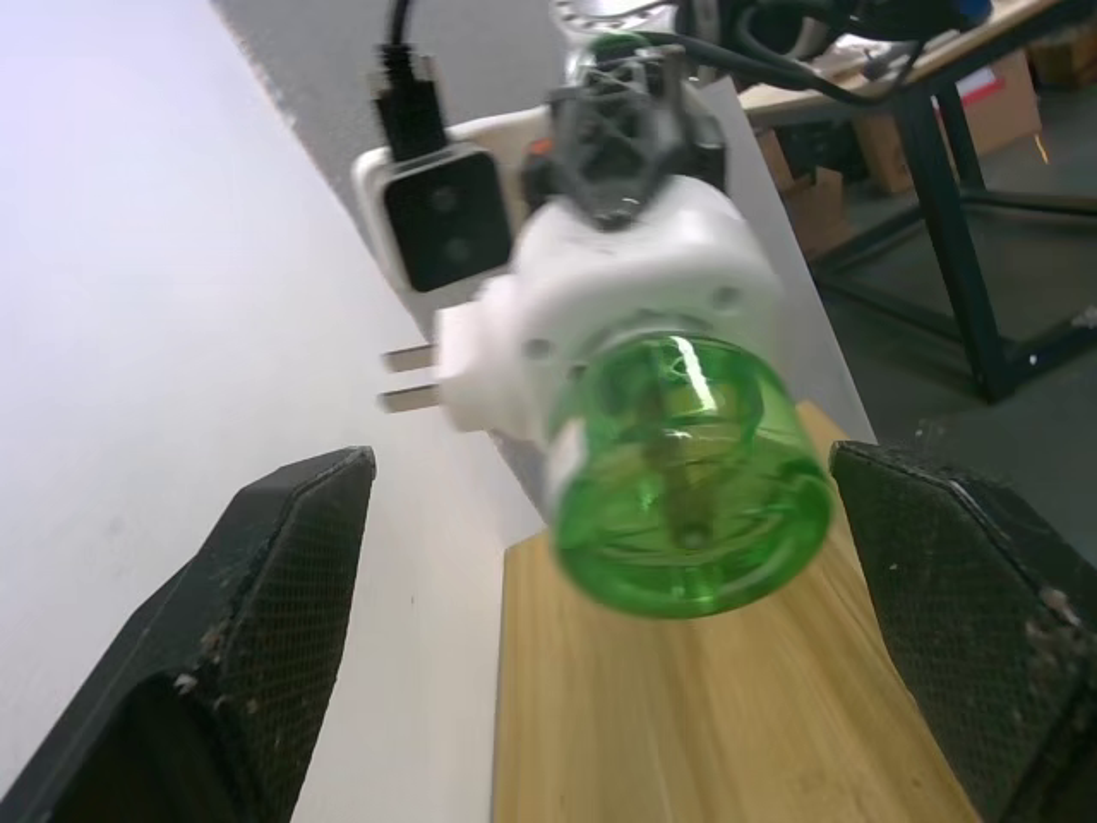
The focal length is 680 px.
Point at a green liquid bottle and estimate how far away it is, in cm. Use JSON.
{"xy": [691, 489], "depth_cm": 11.0}
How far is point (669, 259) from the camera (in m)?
0.122
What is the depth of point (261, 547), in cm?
6.8
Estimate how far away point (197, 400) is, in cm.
31.1
